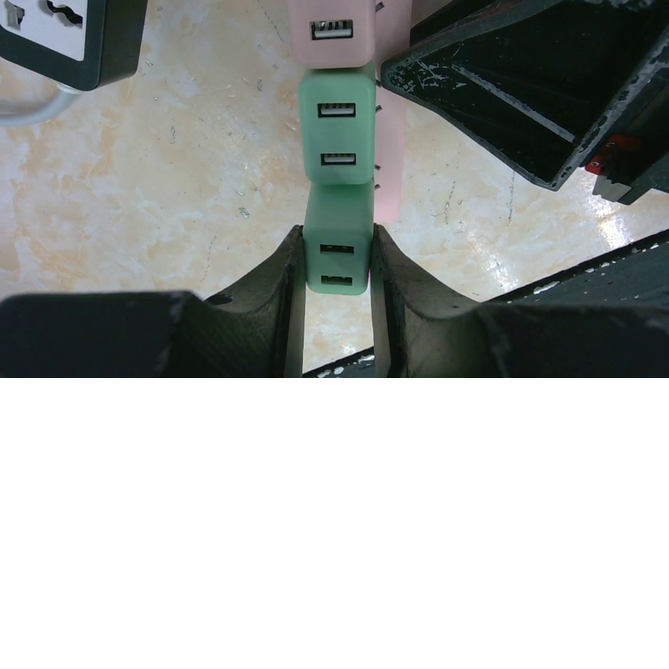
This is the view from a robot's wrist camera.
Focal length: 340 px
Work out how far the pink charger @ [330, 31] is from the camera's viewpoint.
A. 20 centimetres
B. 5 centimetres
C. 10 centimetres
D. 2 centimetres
C
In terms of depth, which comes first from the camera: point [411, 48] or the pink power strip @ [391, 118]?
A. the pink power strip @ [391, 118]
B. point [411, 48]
B
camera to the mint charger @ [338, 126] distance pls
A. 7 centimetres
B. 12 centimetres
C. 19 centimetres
B
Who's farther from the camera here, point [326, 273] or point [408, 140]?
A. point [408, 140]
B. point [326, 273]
A
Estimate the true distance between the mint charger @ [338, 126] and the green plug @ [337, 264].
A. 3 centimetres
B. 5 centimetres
B
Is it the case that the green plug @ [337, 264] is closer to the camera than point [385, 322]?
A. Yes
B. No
B
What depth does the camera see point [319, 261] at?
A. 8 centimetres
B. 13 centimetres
B
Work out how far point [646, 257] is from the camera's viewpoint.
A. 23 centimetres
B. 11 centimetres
A
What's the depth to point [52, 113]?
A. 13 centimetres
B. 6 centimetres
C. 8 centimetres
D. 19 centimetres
D
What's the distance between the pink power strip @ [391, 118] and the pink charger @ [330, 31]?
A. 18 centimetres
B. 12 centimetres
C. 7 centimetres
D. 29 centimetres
C
